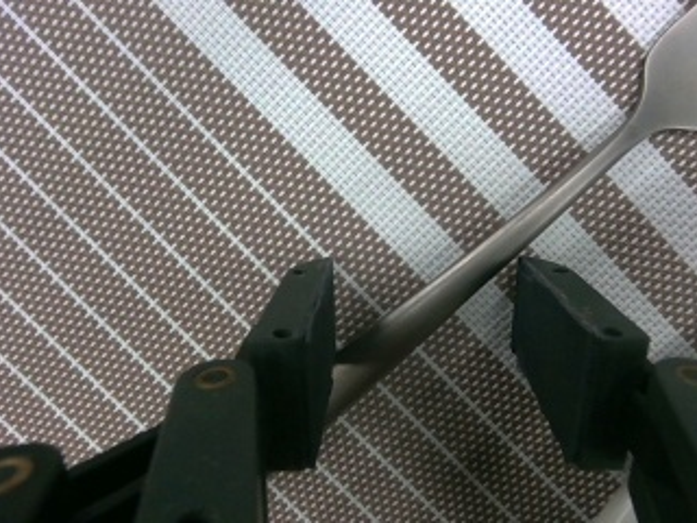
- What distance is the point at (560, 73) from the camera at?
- 10.1 centimetres.
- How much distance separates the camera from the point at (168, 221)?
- 11.7 centimetres.
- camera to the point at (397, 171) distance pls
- 10.8 centimetres.
